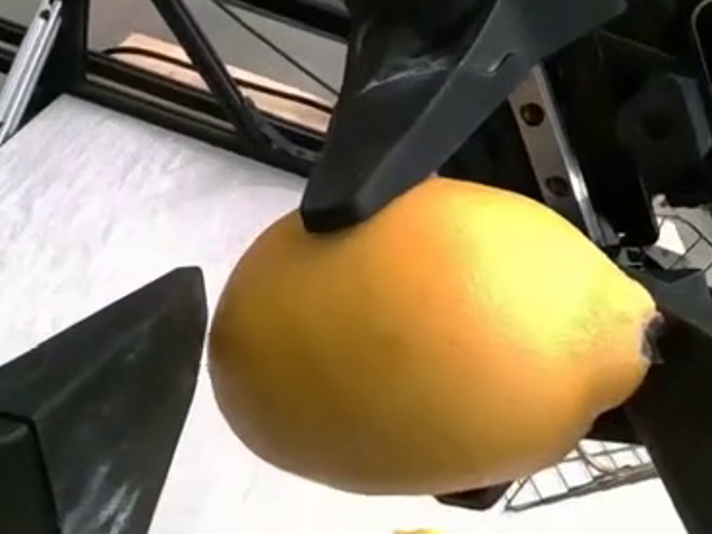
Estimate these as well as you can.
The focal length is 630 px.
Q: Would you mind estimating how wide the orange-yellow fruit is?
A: 43 millimeters.
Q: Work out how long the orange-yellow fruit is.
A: 68 millimeters.
